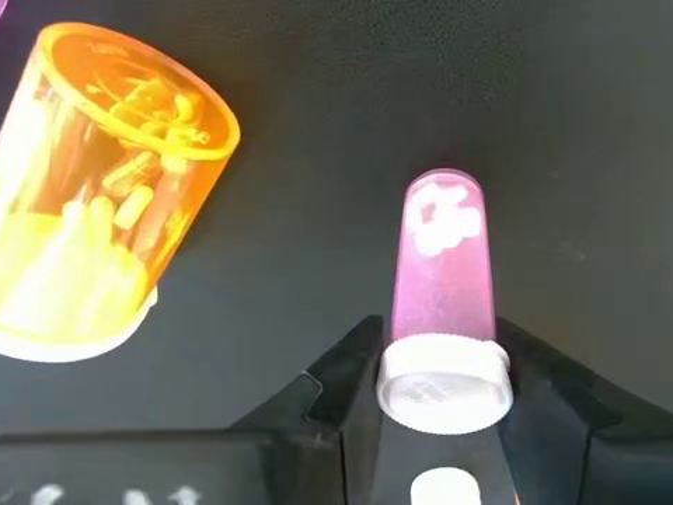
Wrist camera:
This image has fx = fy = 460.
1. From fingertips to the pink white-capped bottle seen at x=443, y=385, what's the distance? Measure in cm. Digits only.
3.0
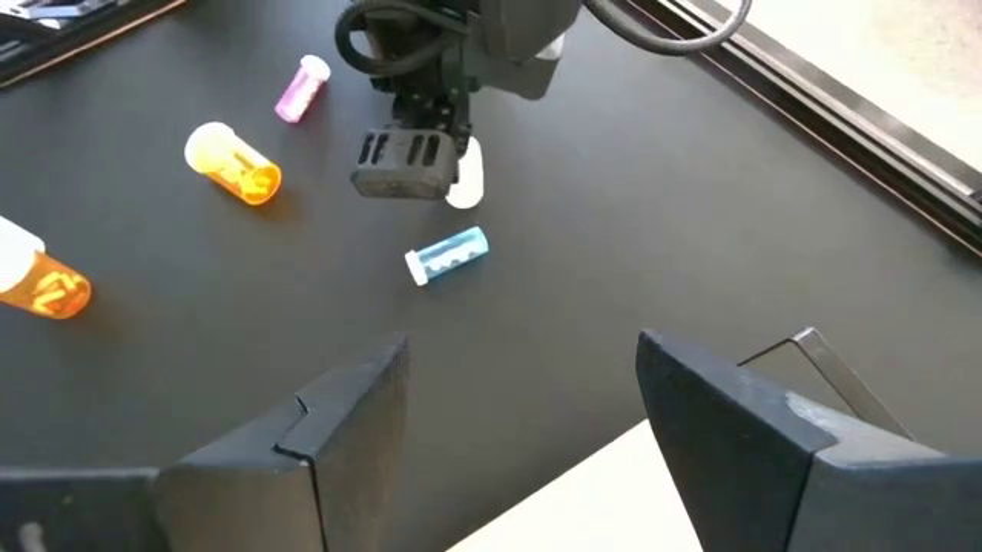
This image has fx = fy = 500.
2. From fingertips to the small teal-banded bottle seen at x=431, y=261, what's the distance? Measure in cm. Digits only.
28.3
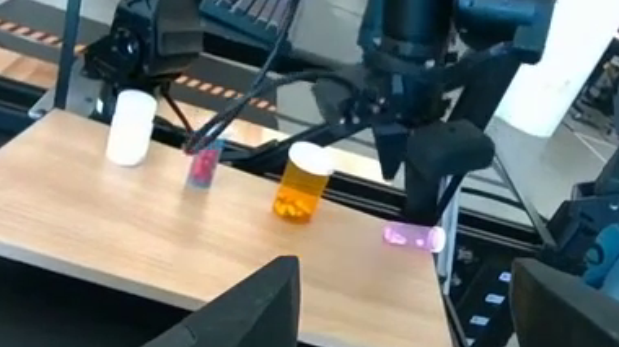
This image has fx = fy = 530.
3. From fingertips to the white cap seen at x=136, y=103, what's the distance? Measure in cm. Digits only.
40.8
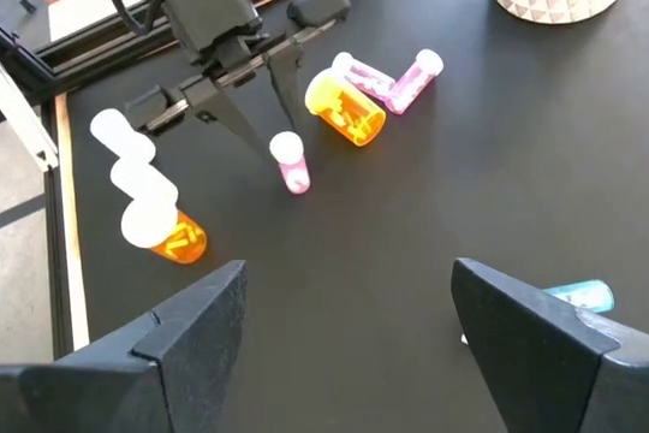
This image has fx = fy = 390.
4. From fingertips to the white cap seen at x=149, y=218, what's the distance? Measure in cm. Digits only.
24.9
